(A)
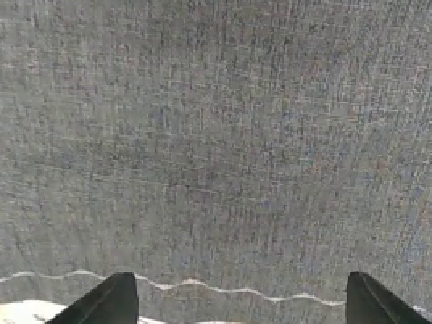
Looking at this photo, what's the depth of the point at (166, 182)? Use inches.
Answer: About 9.1 inches
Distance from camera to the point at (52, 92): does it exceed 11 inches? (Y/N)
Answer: N
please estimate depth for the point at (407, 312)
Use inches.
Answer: About 4.4 inches
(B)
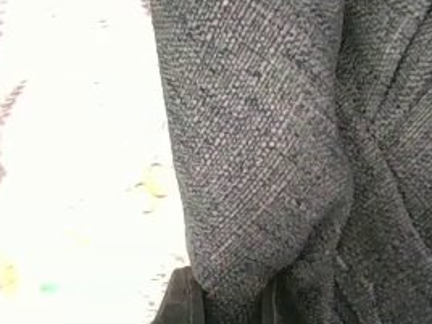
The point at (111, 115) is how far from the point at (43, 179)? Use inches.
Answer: About 1.5 inches
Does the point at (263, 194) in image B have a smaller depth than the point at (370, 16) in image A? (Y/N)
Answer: Y
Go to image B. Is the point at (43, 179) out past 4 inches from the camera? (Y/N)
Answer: Y
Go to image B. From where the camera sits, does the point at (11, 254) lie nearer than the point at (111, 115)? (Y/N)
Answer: N
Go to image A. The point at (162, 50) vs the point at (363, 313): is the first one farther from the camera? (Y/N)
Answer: Y
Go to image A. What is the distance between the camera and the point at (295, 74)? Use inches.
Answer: About 8.0 inches
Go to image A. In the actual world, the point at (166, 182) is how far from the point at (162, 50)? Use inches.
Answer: About 2.0 inches
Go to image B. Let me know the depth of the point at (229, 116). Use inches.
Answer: About 4.7 inches
